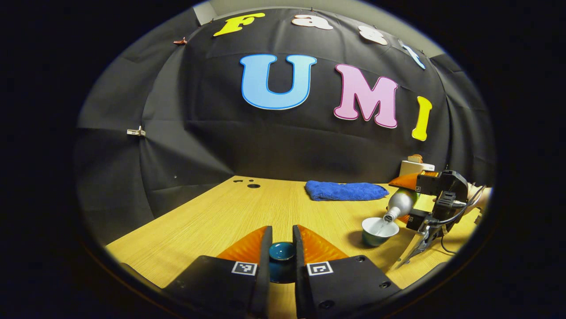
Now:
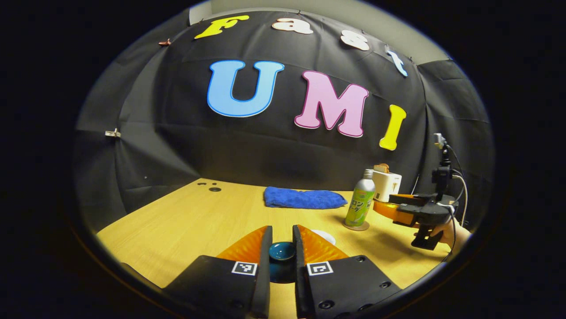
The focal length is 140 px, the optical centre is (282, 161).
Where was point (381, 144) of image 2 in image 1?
[413, 135]
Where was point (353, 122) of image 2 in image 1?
[388, 113]
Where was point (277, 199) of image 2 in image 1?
[323, 192]
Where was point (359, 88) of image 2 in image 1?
[389, 81]
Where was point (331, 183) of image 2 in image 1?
[371, 175]
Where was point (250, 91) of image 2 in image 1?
[287, 83]
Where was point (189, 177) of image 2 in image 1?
[223, 175]
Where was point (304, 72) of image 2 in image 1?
[336, 65]
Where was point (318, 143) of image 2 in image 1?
[356, 135]
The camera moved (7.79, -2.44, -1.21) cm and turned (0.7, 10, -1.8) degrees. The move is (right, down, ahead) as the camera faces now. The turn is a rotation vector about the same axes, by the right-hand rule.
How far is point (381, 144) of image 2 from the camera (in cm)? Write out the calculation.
Same point in image 1: (413, 135)
Lens distortion: too large to triangulate
Estimated depth: about 67.2 cm
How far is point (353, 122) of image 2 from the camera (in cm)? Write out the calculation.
Same point in image 1: (388, 113)
Lens distortion: too large to triangulate
Estimated depth: about 63.1 cm
